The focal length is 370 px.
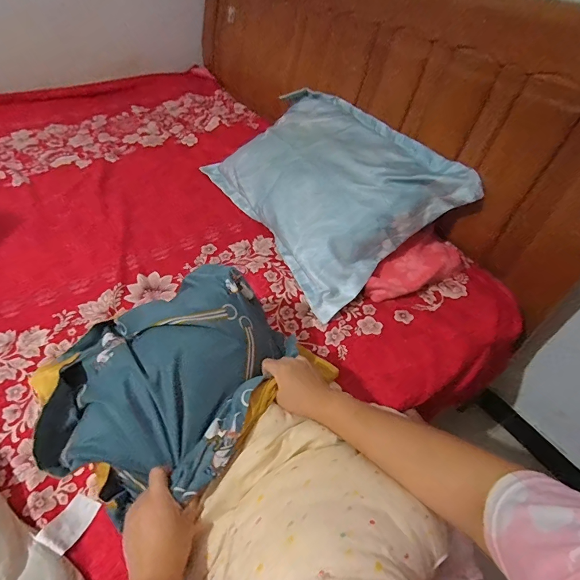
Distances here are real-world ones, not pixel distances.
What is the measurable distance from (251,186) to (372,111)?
46.0 cm

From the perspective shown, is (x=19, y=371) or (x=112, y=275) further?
(x=112, y=275)

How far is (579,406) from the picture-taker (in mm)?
983

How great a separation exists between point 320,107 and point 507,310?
2.500ft

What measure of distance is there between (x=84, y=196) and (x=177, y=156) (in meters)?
0.35

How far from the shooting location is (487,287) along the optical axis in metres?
0.86

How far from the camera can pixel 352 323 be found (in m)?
0.83

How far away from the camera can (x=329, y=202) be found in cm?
85.9

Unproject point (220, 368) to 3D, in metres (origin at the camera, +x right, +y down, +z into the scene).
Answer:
(-0.106, 0.119, 0.560)

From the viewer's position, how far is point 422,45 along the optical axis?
33.57 inches

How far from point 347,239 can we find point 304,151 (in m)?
0.28

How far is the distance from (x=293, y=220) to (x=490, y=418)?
2.968ft

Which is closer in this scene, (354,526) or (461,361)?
(354,526)

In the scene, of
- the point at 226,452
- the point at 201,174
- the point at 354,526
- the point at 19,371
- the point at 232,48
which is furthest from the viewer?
the point at 232,48

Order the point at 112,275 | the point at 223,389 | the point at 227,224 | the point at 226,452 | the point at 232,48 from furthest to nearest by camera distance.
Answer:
1. the point at 232,48
2. the point at 227,224
3. the point at 112,275
4. the point at 223,389
5. the point at 226,452

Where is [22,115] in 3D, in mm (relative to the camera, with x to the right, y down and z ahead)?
(-1040, -677, 1437)

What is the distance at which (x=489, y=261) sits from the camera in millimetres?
1009

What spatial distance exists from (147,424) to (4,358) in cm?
45.8

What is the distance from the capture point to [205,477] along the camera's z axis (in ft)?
1.52

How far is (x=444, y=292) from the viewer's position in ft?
2.92

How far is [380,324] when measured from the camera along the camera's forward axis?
83.1cm

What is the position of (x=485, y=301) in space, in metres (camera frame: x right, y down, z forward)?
(0.446, 0.026, 0.844)

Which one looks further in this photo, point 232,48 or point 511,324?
point 232,48
